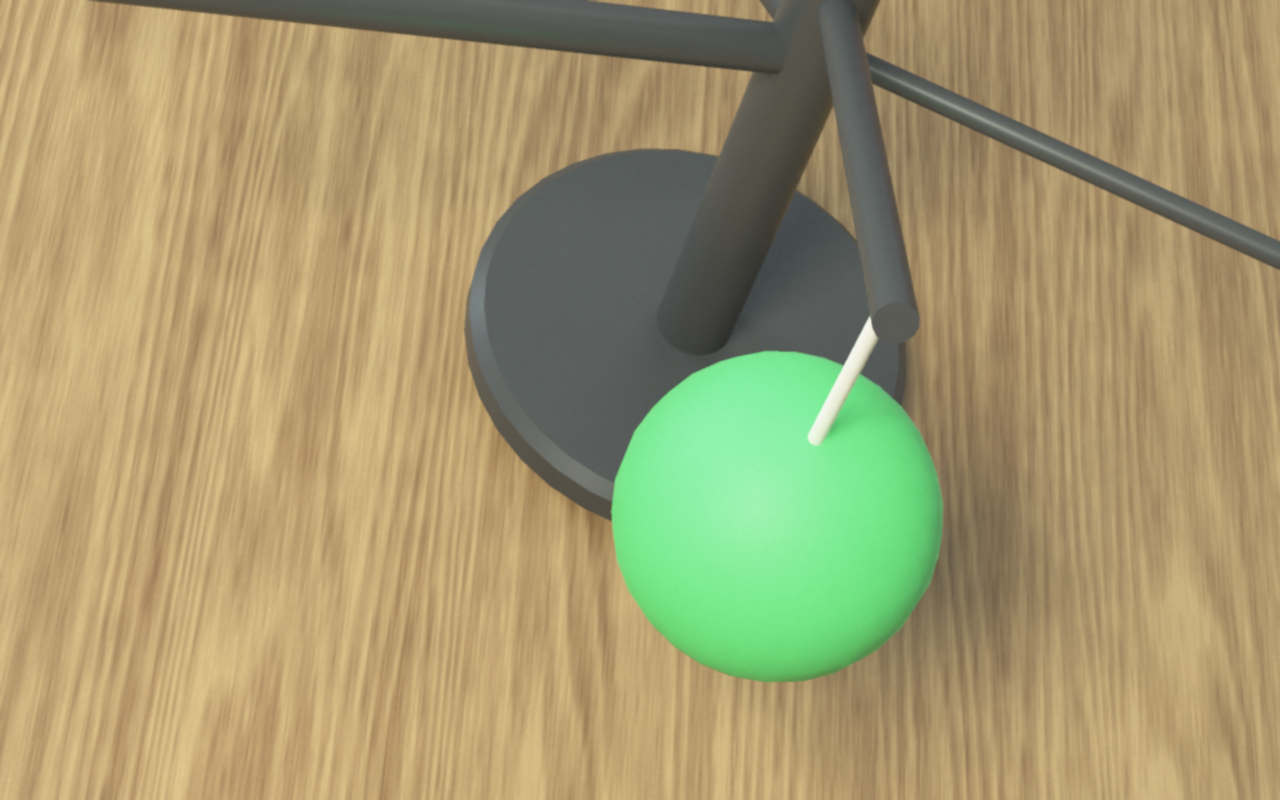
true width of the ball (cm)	6.1
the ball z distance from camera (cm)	48.2
